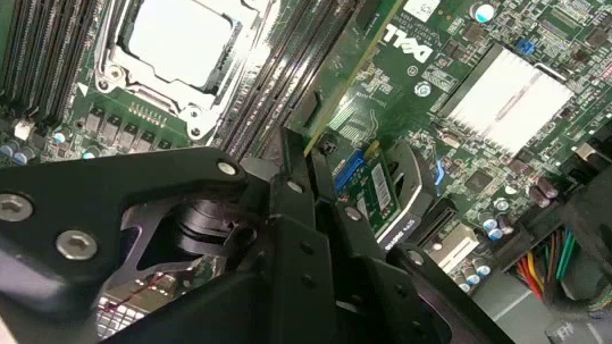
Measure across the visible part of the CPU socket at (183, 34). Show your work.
Real size ≈ 8.0 cm
Edge pixels: (108, 9), (262, 61)
Size in the image = √((262 − 108)² + (61 − 9)²) = 163 px
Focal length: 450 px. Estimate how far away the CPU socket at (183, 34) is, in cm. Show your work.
Depth = focal length × real size / size in the image = 450 × 8.0 / 163 = 22.1 cm
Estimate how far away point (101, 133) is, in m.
0.26
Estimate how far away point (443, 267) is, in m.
0.27
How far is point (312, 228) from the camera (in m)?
0.10
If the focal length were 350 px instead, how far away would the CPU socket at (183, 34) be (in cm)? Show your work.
Depth = focal length × real size / size in the image = 350 × 8.0 / 163 = 17.2 cm
